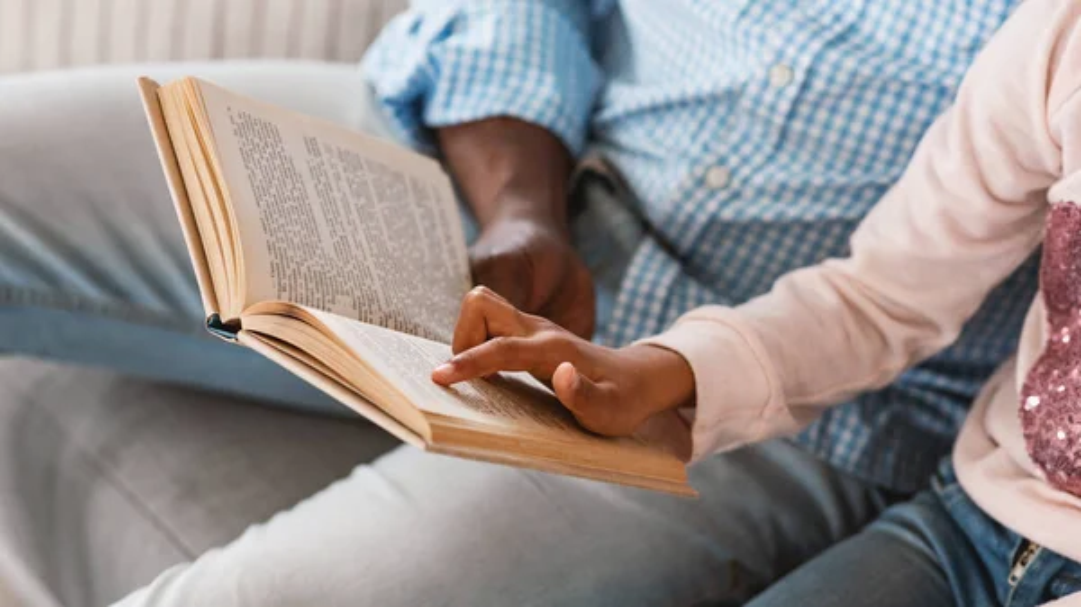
1. I want to know how far the open book at pixel column 355, row 283 is from the shirt sleeve cuff at pixel column 726, row 382. Reply in plain English.
Close to 16.6cm.
